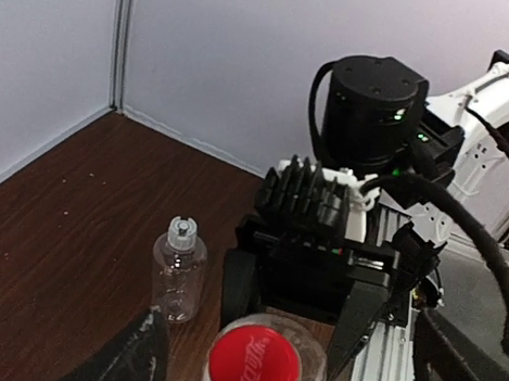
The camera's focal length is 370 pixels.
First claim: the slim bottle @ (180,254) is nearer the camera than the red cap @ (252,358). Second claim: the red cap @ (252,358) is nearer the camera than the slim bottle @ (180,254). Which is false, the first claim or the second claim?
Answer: the first claim
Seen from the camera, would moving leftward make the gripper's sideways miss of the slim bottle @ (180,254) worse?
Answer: no
